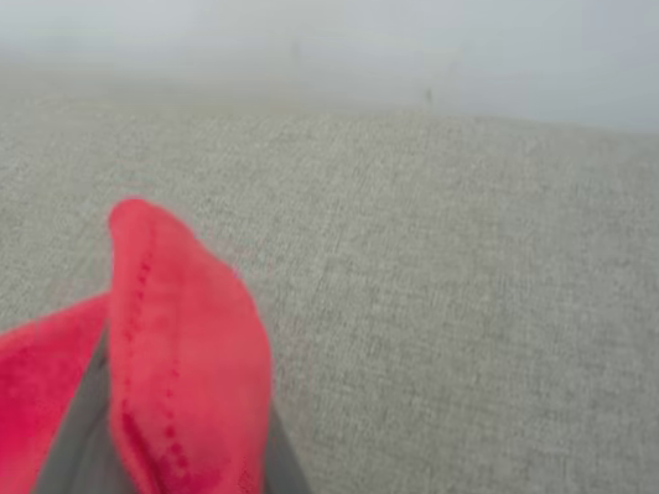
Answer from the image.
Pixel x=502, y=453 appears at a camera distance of 6 inches.
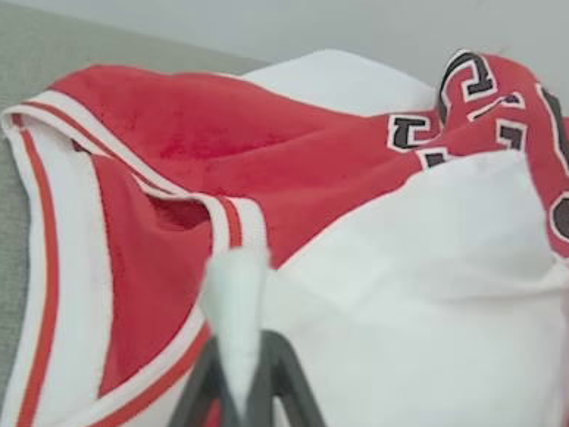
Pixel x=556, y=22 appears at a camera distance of 24 inches.
